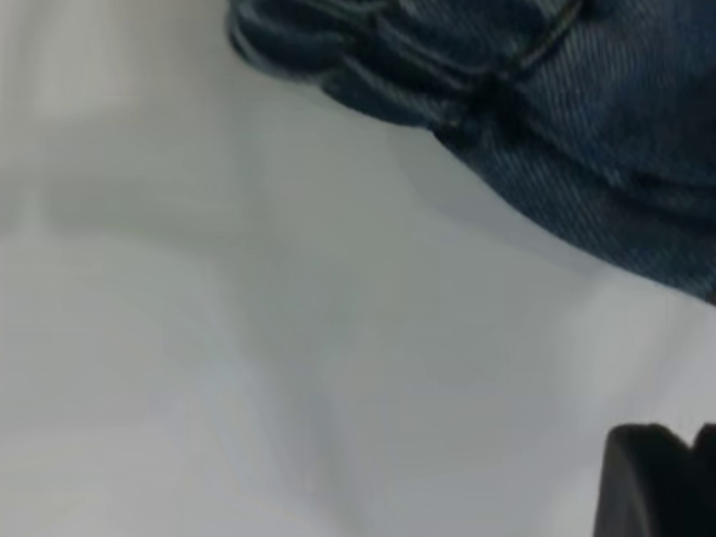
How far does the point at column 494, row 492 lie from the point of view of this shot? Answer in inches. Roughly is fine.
12 in.
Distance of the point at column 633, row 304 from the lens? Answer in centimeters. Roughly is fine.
28 cm.
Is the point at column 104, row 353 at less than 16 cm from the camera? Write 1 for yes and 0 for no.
0
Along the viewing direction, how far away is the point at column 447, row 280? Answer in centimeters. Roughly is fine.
27 cm.
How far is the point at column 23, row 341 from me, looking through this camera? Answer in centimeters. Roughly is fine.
27 cm.
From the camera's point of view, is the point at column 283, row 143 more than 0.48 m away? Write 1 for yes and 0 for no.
0
